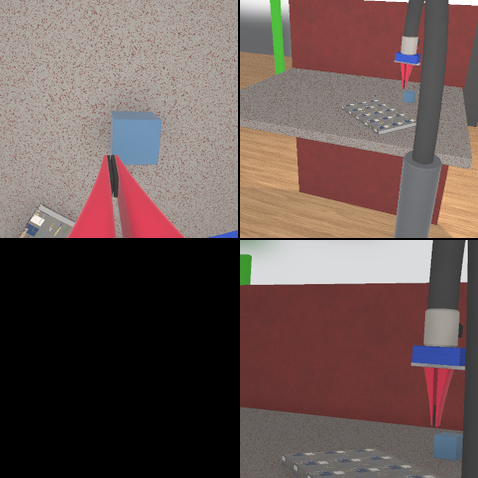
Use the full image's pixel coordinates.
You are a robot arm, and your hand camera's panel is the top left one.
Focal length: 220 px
In the left-right direction, the cube at (x=135, y=137) is displaced from the claw by 0.020 m right.
To face the cube at (x=135, y=137) head-on, the arm should shift in its camera frame up.
